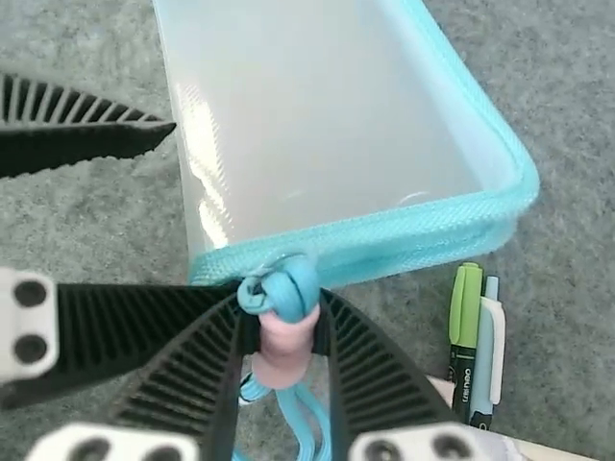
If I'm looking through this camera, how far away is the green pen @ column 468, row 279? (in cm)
21.3cm

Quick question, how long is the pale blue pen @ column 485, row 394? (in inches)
2.7in

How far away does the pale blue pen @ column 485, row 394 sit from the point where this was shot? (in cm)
20.0cm

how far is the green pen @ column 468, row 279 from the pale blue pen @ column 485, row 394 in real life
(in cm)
5.3cm

